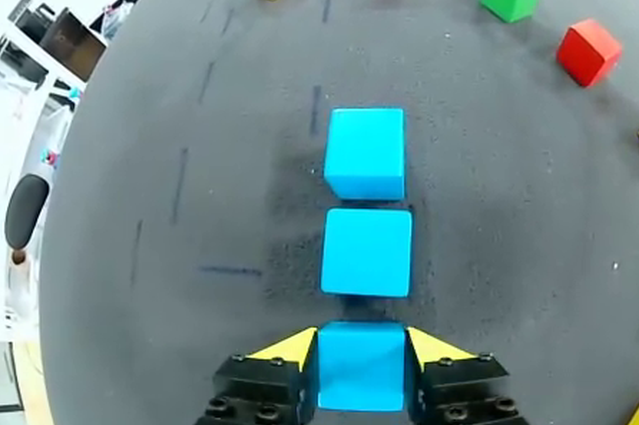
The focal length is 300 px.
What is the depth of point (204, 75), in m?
0.176
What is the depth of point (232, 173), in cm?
15.2
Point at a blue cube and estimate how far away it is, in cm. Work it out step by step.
Position in the image: (364, 160)
Edge pixels: (327, 153), (403, 153)
Span in the image = 403 − 327 = 76 px
True span ≈ 2.9 cm
Distance = focal length × true span / span in the image = 300 × 2.9 / 76 = 11.4 cm
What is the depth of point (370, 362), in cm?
9.6
